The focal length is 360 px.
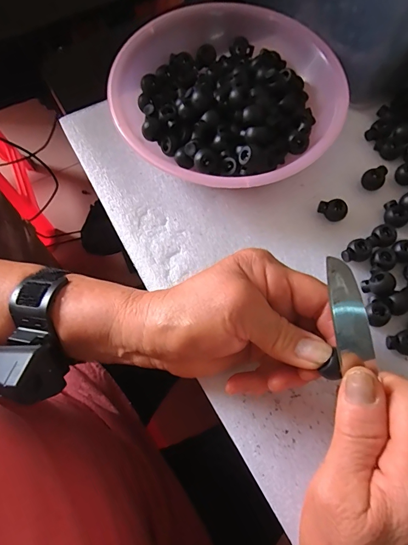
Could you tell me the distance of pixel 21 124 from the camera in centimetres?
132.0

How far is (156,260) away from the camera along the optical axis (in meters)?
0.289

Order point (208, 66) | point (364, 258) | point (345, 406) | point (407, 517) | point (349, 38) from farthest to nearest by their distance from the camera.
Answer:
1. point (208, 66)
2. point (349, 38)
3. point (364, 258)
4. point (345, 406)
5. point (407, 517)

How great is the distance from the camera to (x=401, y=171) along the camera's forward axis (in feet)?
1.031

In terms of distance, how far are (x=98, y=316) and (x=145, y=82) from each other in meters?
0.223

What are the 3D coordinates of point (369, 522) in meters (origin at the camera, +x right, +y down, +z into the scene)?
(0.071, 0.107, 0.149)

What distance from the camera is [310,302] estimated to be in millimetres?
207

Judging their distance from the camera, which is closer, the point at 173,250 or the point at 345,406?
the point at 345,406

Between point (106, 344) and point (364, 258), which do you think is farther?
point (364, 258)

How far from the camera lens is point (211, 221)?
0.982 feet

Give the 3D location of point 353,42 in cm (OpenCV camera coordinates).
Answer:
(12.2, -18.6, 31.3)

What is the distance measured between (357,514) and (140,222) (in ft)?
0.793

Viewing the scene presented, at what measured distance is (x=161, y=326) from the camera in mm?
205

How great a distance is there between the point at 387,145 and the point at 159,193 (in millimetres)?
200

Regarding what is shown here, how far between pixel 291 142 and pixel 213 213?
82mm

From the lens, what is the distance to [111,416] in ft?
1.256

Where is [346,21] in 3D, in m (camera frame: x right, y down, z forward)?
(0.113, -0.197, 0.306)

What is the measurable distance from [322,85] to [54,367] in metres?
0.314

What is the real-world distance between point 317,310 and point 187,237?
12.5 cm

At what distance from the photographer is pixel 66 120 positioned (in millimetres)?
335

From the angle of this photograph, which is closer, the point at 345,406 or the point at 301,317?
the point at 345,406

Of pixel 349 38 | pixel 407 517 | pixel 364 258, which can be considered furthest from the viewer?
pixel 349 38

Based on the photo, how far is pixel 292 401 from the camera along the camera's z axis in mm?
248
